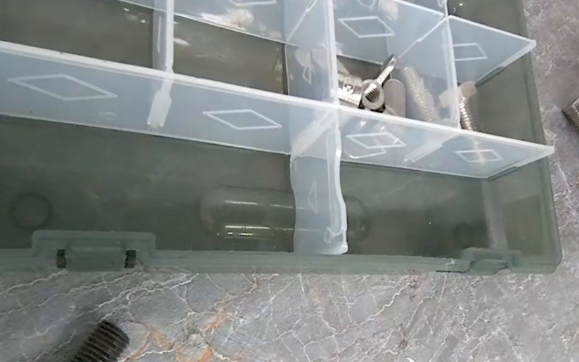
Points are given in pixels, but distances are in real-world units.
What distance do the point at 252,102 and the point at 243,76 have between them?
0.067m

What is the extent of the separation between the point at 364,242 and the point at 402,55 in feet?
0.359

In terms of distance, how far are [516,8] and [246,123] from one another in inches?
7.96

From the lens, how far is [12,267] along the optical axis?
0.523ft

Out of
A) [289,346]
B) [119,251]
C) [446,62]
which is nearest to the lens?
[119,251]

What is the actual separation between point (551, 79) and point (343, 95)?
21.9cm

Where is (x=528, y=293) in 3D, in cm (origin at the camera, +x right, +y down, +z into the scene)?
(16.3, 7.2, 30.5)

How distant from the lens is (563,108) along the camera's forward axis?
0.375 meters

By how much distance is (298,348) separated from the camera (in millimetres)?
235

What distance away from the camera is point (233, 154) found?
0.821 ft

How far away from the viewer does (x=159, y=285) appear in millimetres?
220

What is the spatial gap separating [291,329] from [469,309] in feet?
0.395

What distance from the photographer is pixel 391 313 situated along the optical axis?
26.1 cm

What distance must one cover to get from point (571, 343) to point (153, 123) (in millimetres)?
302

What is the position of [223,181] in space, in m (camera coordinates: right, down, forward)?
(-0.032, 0.001, 0.244)

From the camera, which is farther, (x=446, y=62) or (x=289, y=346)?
(x=446, y=62)

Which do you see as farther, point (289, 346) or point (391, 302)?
point (391, 302)

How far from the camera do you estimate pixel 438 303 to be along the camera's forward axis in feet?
0.904

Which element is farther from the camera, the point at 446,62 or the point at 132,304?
the point at 446,62

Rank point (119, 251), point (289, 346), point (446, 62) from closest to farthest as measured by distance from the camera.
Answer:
point (119, 251) < point (289, 346) < point (446, 62)

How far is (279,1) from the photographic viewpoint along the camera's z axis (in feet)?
0.809

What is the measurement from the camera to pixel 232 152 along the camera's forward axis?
0.250 meters

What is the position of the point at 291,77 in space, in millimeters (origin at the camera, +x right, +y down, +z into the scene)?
(3, -53, 269)
